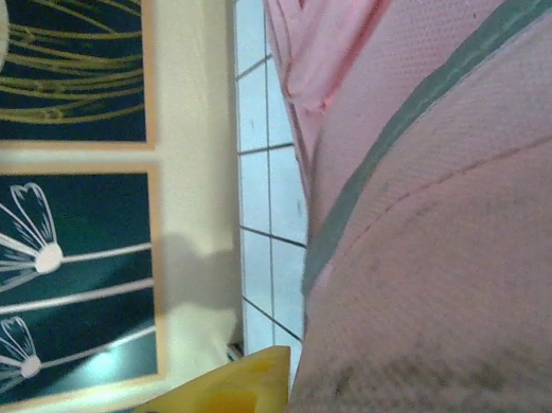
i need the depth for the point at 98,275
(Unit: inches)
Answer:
I'd estimate 23.4 inches.
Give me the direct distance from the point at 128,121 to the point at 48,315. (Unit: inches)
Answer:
That's roughly 11.3 inches.
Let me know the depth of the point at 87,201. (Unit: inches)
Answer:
Its depth is about 23.0 inches.
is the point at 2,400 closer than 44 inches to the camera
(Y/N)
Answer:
Y
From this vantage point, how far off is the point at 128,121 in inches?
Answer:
Estimated at 23.6 inches.
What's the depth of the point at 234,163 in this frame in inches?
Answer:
Looks like 24.4 inches.
